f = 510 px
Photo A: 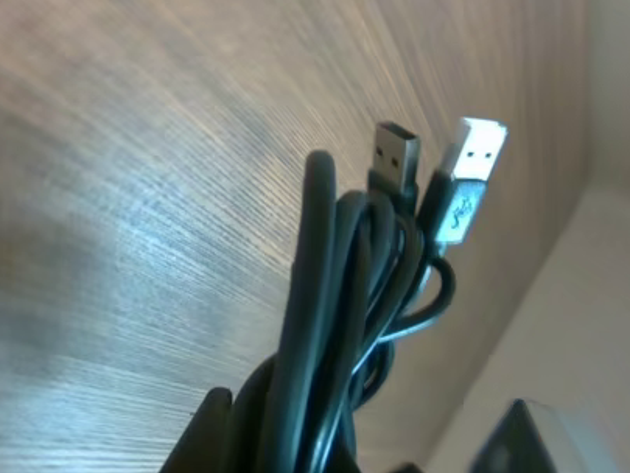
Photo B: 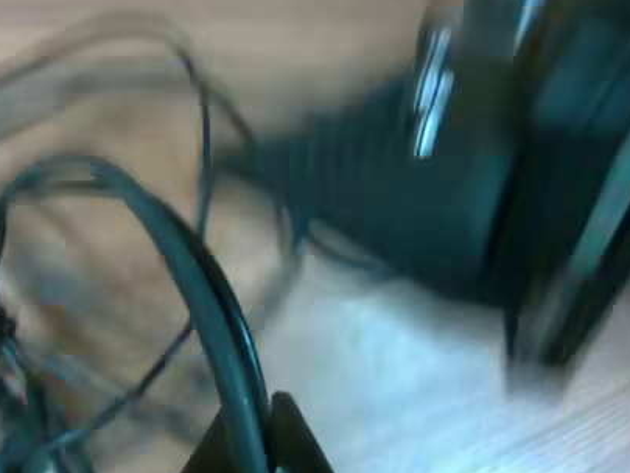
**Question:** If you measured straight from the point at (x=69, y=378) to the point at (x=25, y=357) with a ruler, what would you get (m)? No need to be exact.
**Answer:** Close to 0.02 m.

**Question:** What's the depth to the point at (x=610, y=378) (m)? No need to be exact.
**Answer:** Around 0.34 m.

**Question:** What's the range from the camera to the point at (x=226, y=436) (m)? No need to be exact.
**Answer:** About 0.07 m.

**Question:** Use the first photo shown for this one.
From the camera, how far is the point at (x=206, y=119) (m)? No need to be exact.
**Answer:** It's roughly 0.22 m from the lens.

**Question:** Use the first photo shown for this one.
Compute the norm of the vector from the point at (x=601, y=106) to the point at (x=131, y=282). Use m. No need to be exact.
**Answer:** About 0.64 m, straight-line.

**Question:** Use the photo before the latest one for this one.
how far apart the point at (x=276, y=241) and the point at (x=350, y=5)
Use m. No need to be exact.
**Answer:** approx 0.13 m

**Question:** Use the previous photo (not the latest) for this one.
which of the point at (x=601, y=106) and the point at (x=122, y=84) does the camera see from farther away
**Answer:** Looks like the point at (x=601, y=106).

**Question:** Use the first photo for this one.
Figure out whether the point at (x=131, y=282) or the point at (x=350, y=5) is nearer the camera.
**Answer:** The point at (x=131, y=282) is in front.

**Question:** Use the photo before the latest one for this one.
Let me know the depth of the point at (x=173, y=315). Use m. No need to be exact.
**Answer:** 0.25 m from the camera.

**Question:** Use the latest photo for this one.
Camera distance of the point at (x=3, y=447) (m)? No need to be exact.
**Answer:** 0.18 m from the camera.

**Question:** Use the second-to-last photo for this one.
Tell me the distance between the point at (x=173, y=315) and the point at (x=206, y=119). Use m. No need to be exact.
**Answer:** The distance is about 0.10 m.

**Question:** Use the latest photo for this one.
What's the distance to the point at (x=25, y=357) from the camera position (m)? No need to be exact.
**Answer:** Depth: 0.19 m.

